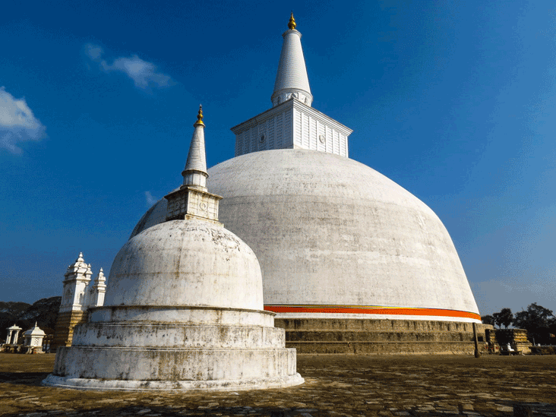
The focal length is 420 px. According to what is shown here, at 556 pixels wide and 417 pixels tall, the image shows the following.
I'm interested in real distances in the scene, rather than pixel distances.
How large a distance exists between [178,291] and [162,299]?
0.42 meters

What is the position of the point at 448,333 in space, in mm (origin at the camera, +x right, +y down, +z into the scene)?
(9325, 6850, 22646)

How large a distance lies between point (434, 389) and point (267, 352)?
12.6 ft

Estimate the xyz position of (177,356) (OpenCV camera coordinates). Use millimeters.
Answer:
(-2167, 3191, 9022)

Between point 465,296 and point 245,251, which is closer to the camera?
point 245,251

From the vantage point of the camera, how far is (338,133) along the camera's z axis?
35.8m

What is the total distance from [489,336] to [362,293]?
11.6 m

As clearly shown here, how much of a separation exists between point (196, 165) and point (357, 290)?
445 inches

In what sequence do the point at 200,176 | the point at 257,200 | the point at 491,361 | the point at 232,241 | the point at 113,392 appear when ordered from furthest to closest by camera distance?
1. the point at 257,200
2. the point at 491,361
3. the point at 200,176
4. the point at 232,241
5. the point at 113,392

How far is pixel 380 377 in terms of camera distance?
11.5 metres

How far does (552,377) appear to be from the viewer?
1203cm

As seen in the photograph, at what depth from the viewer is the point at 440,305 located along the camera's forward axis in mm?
22917

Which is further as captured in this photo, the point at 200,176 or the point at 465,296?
the point at 465,296

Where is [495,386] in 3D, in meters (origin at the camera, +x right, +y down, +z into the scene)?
(5.09, 4.16, 9.67)

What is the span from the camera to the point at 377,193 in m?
25.3

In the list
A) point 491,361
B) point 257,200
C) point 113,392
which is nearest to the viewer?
point 113,392

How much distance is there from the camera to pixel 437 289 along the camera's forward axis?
23292 mm

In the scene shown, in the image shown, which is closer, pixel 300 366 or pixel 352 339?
pixel 300 366

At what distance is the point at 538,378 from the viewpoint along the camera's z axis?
11.5 m

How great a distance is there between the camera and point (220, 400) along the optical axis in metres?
7.58

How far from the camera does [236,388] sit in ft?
29.7

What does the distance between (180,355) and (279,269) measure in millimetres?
12345

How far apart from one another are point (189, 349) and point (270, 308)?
38.1 ft
